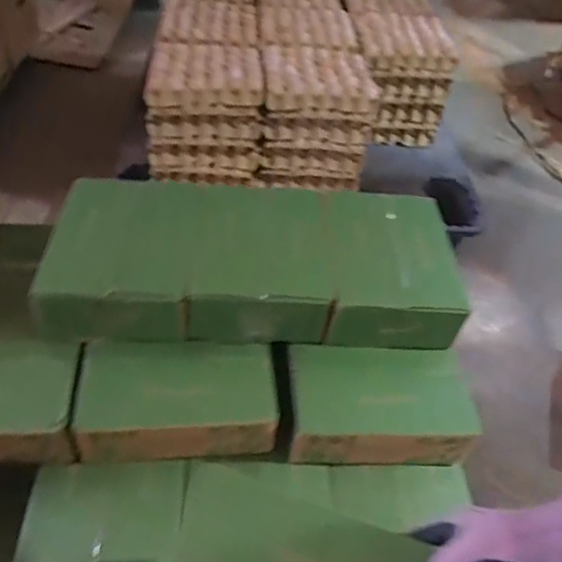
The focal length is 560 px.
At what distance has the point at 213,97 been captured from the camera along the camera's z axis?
164.9cm

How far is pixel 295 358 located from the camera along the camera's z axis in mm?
798

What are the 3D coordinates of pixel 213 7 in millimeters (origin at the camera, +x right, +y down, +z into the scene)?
(-282, -1135, 2326)

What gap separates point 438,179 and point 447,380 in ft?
4.015

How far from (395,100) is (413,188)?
42.2 cm

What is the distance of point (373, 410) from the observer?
29.59 inches

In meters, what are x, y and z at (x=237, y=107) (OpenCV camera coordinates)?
(-0.129, -0.513, 1.652)

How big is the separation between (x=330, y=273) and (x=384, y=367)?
16.0cm

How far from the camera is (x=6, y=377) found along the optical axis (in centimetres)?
74.0

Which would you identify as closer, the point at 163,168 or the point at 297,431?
the point at 297,431

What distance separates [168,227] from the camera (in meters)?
0.836

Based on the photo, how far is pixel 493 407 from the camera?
4.403 feet

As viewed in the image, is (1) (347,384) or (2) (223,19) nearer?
(1) (347,384)

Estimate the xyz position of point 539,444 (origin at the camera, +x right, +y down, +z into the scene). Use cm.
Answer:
(60.5, 38.3, 130.8)

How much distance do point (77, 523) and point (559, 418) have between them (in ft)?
3.610

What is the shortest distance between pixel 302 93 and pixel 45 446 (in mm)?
1343

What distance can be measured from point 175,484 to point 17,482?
289 mm

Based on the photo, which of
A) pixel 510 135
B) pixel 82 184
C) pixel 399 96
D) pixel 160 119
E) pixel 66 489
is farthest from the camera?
pixel 510 135

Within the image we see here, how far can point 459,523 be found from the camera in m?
0.486

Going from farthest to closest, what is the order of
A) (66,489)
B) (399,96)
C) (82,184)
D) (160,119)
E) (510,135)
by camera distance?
1. (510,135)
2. (399,96)
3. (160,119)
4. (82,184)
5. (66,489)

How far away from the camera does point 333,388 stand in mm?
769

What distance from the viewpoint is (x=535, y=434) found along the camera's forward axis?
1319 millimetres

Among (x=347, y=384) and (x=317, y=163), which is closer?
(x=347, y=384)
